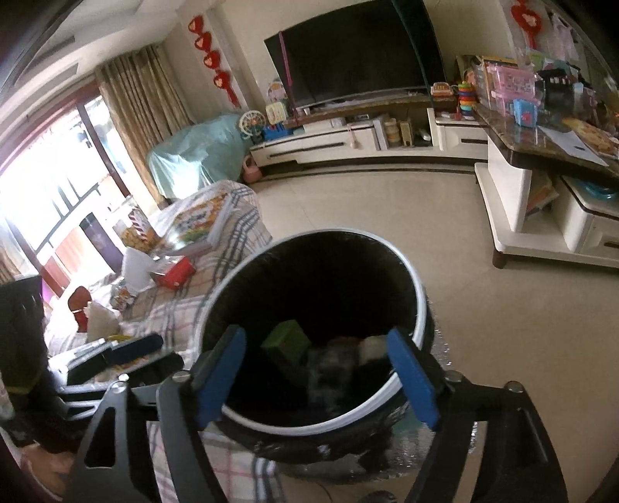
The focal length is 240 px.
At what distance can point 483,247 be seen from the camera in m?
0.757

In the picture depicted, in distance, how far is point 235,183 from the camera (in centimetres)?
69.3

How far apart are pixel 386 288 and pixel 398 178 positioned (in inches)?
51.37

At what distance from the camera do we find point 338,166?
1636 millimetres

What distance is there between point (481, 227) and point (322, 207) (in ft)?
2.839

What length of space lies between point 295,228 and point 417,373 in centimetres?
124.7

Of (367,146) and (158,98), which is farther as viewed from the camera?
(158,98)

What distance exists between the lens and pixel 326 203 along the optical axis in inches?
54.16

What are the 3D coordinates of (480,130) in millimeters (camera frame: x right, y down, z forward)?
(934, -763, 929)

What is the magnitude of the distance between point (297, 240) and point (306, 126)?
5.332ft

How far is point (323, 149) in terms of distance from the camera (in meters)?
1.582

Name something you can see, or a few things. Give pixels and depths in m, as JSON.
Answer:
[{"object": "green box", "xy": [288, 341], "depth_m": 0.276}]

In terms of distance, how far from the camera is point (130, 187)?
1931 mm

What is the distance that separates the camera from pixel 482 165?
3.057ft

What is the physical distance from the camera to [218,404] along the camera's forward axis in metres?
0.073

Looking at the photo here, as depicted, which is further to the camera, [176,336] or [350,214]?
[350,214]

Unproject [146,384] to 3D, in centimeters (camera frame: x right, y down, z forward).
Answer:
(-11.0, 7.7, 11.3)

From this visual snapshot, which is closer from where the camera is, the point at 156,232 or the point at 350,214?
the point at 156,232
